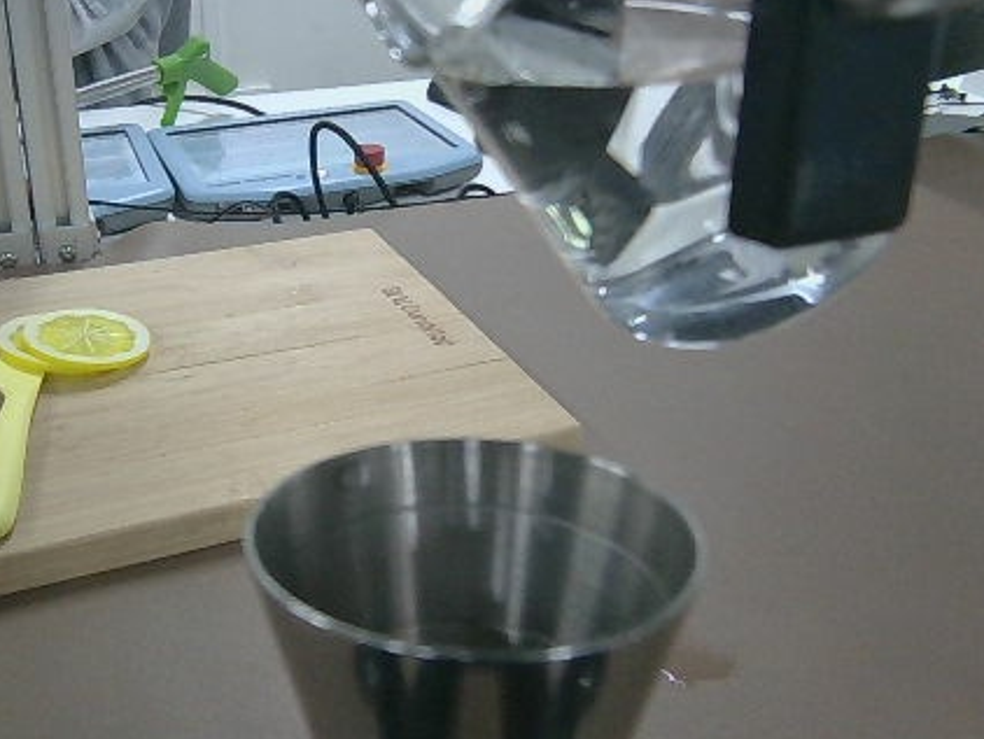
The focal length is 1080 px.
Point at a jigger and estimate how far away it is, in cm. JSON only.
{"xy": [476, 600], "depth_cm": 20.3}
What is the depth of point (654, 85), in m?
0.125
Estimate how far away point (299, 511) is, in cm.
19.7
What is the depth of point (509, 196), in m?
0.745
